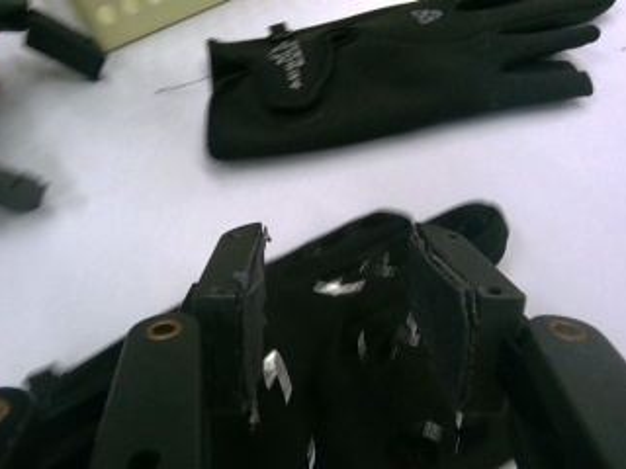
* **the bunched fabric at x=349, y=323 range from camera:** 0.148 m.
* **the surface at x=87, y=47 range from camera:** 0.235 m.
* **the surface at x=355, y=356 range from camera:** 0.139 m.
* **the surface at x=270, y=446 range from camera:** 0.121 m.
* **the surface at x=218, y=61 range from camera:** 0.222 m.
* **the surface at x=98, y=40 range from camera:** 0.251 m.
